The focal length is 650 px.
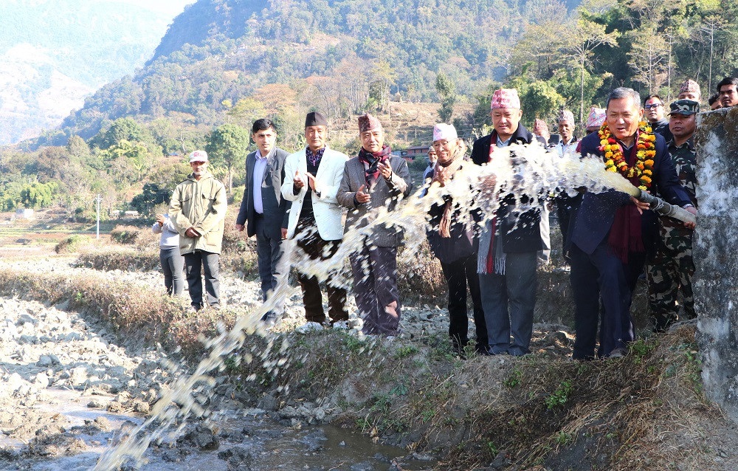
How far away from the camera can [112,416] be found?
5387mm

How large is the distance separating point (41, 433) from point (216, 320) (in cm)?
240

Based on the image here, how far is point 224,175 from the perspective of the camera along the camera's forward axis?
200ft

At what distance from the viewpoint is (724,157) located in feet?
11.5

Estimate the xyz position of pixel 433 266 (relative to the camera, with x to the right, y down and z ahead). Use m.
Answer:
(0.83, 0.39, 8.41)

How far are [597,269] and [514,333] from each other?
0.92m

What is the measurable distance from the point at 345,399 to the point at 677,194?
9.71 ft

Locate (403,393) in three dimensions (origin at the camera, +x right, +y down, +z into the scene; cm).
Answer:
(27, 123, 509)

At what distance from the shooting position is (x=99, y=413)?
17.9 feet

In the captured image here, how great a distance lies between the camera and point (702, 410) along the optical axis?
3475 millimetres

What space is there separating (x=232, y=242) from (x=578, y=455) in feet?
42.2

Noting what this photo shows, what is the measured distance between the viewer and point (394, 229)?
223 inches

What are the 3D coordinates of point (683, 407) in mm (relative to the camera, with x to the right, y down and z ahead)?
(1694, 926, 3531)

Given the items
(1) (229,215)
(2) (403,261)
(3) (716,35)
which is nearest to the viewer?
(2) (403,261)

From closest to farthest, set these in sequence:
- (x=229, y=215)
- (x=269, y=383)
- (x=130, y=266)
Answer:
(x=269, y=383), (x=130, y=266), (x=229, y=215)

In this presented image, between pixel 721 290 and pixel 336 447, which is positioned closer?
pixel 721 290

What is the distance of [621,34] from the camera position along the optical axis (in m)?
46.5

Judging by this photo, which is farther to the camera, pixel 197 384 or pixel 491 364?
pixel 197 384

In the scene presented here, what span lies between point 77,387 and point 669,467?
5.14 m

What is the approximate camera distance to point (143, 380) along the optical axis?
20.6 ft

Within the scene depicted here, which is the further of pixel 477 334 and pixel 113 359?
pixel 113 359

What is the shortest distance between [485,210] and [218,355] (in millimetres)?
3030

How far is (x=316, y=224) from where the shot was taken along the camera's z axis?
19.5 feet
